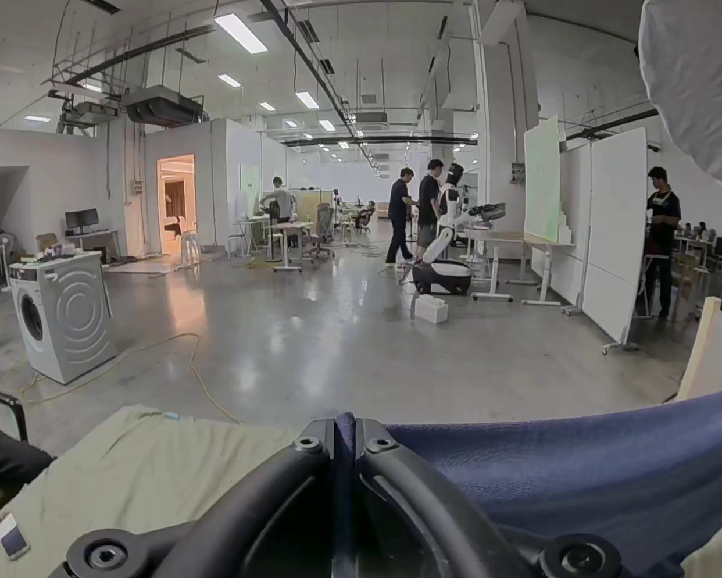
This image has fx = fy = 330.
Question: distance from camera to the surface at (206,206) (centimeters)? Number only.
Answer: 639.1

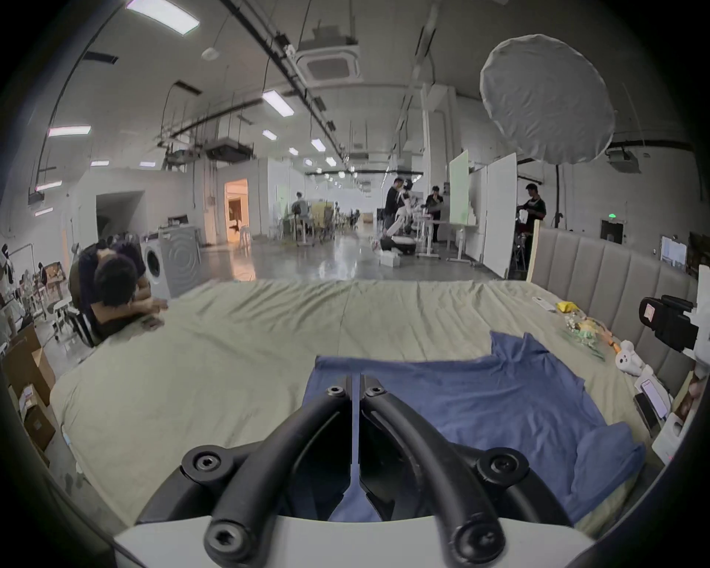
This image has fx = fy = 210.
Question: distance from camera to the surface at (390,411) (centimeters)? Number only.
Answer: 7.3

